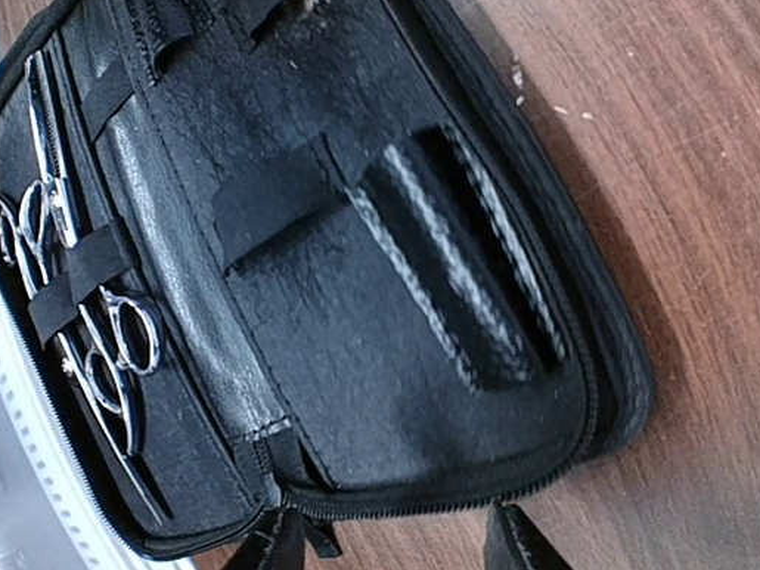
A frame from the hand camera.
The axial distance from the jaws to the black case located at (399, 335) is 0.034 m.
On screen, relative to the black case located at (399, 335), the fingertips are lower.
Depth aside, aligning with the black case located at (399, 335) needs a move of 0.001 m to the right and 0.026 m up.
